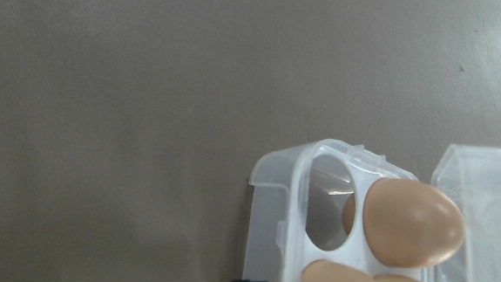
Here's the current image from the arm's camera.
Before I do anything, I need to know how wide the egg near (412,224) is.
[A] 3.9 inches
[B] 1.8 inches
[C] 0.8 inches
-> [B] 1.8 inches
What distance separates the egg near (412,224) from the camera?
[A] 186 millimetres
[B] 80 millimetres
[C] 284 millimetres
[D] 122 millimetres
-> [A] 186 millimetres
